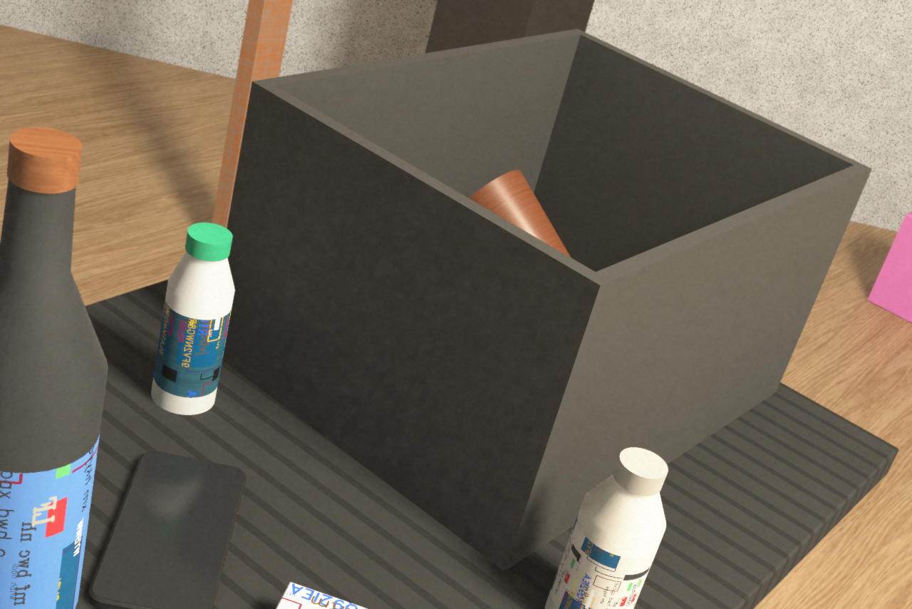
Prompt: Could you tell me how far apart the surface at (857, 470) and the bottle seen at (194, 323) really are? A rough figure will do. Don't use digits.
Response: fifty-five centimetres

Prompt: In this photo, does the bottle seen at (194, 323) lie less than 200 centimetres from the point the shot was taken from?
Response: yes

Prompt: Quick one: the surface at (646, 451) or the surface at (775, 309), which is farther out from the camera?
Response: the surface at (775, 309)

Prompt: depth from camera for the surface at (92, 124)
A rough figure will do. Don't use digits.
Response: three hundred four centimetres

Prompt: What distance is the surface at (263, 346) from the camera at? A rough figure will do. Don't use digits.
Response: ninety-six centimetres

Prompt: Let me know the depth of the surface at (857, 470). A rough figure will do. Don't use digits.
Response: one hundred eight centimetres

